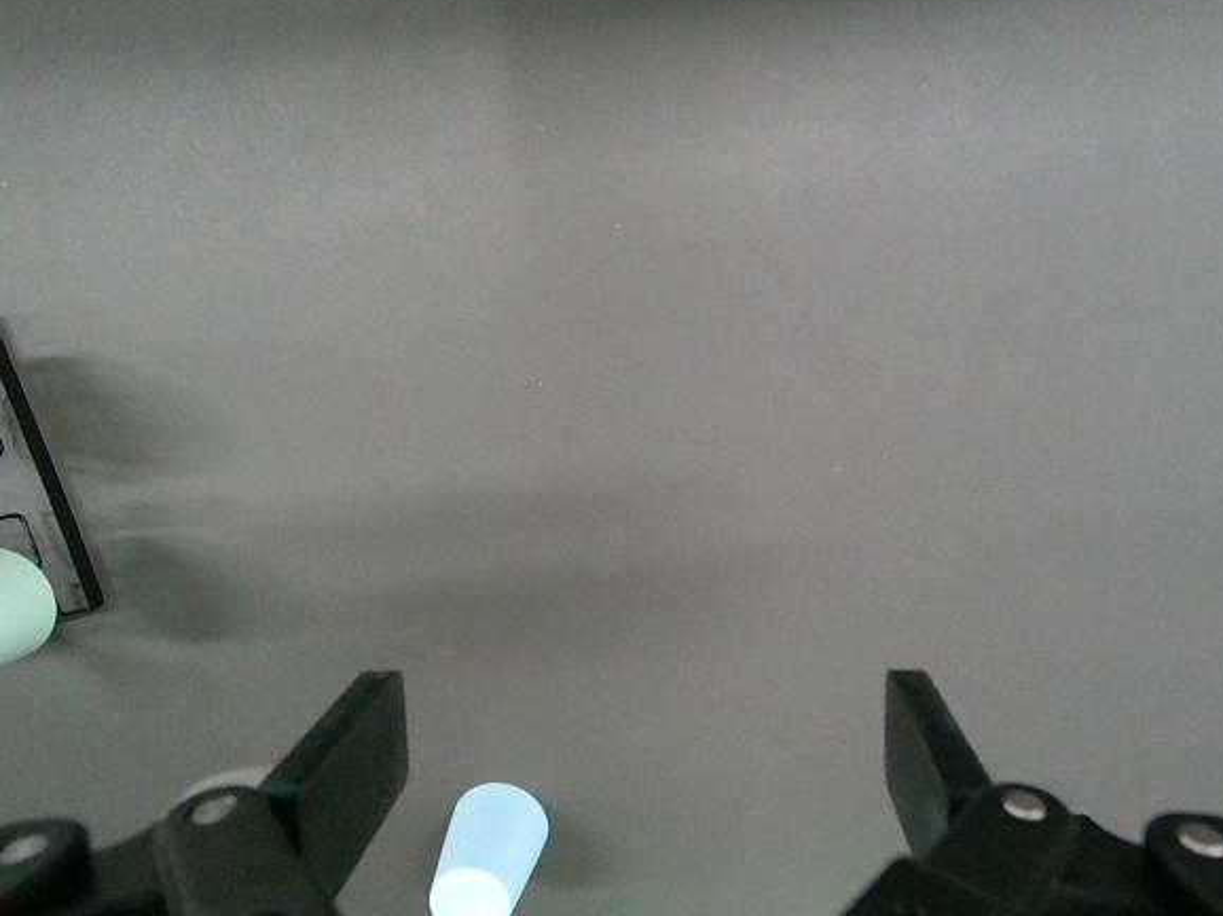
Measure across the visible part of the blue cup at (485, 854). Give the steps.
Physical size ≈ 6.9 cm
Endpoints: (443, 840), (533, 870)
Size in the image = √((533 − 443)² + (870 − 840)²) = 95 px
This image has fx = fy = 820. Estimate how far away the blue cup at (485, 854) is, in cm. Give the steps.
Distance = focal length × physical size / size in the image = 820 × 6.9 / 95 = 59.6 cm
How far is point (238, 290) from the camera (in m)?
0.567
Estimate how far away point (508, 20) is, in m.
0.528
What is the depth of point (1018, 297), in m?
0.554
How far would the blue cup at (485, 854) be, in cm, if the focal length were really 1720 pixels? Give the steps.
Distance = focal length × physical size / size in the image = 1720 × 6.9 / 95 = 124.9 cm
